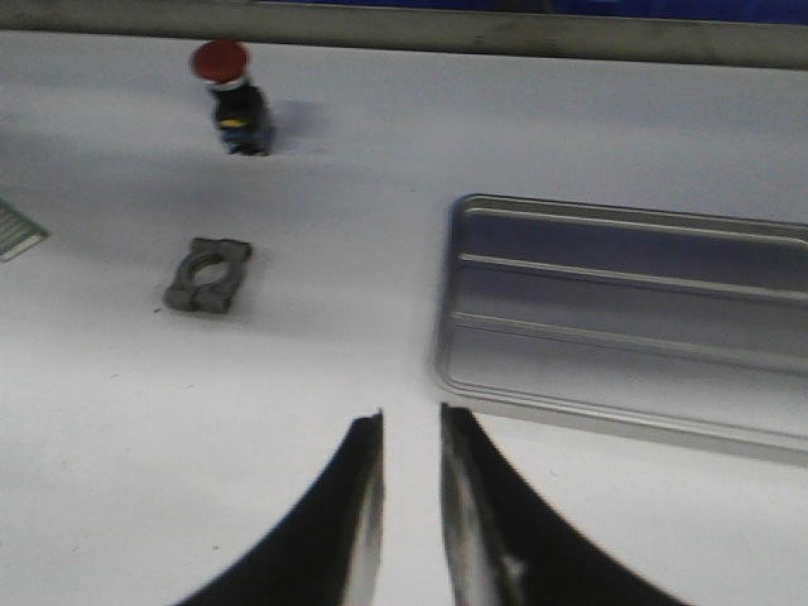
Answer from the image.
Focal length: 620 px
Lateral shift needed to align the end effector with the silver tray @ <658, 318>?
Answer:
Relative to the jaws, the side-to-side position of the silver tray @ <658, 318> is 149 mm to the right.
How far ahead of your fingertips is the silver tray @ <658, 318>, counting only the way the gripper faces?
Answer:
The forward offset of the silver tray @ <658, 318> from the gripper's fingertips along the approach axis is 245 mm.
